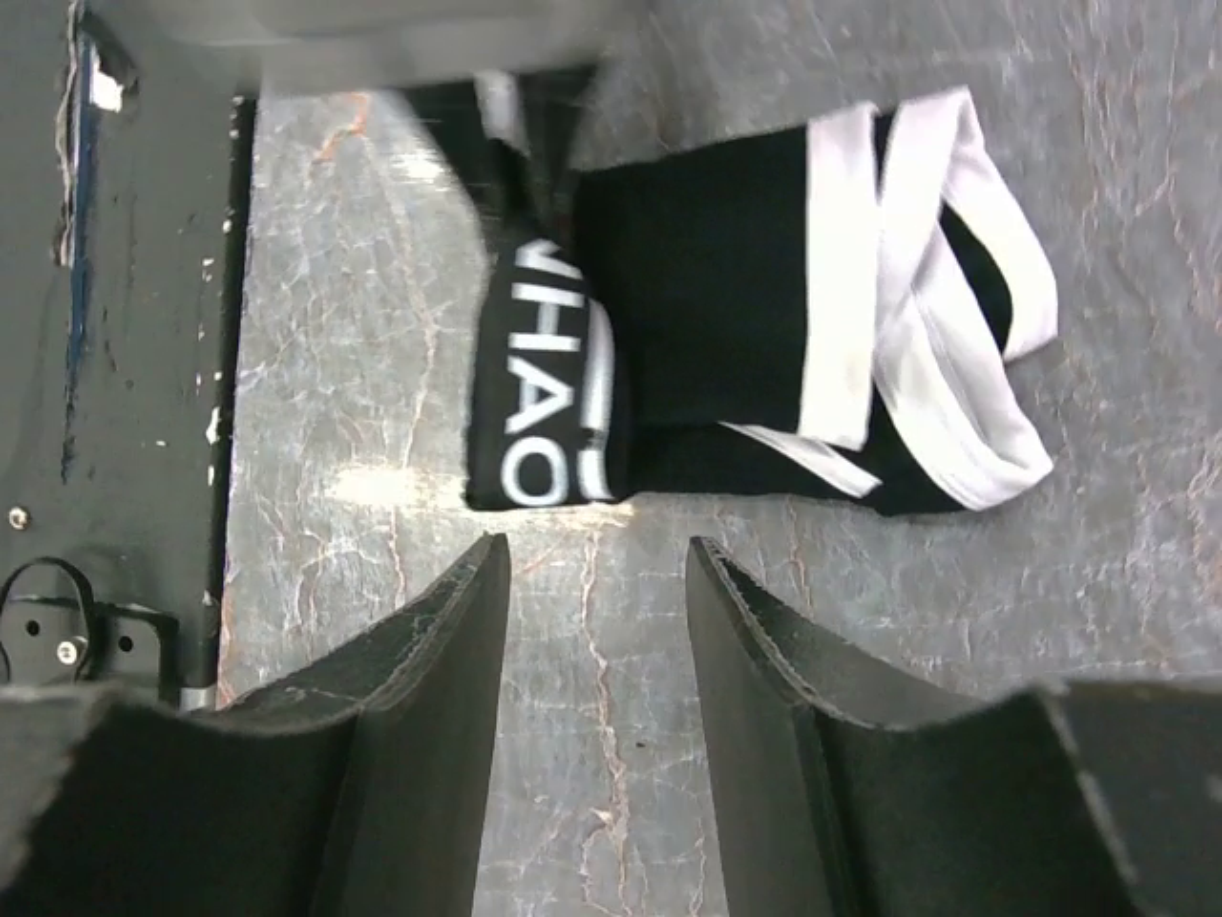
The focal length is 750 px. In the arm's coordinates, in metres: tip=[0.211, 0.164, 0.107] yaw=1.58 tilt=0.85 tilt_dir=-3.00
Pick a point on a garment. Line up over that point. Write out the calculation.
Garment: at (764, 344)
Spot straight below the gripper: (642, 515)
Gap right in the picture ≈ 0.037 m
Gap up in the picture ≈ 0.052 m
Picture right, in the arm's axes = (cos(yaw), sin(yaw)) = (cos(1.58), sin(1.58)) = (-0.009, 1.000)
Picture up, in the arm's axes = (-sin(yaw), cos(yaw)) = (-1.000, -0.009)
Move = gap right * picture right + gap up * picture up = 0.037 * (-0.009, 1.000) + 0.052 * (-1.000, -0.009) = (-0.052, 0.037) m
New position = tip + move = (0.211, 0.164) + (-0.052, 0.037) = (0.159, 0.201) m
Length of the move = sqrt((-0.052)^2 + 0.037^2) = 0.064 m
Lined up to begin with (within 0.02 m)? 0.064 >= 0.02, so no
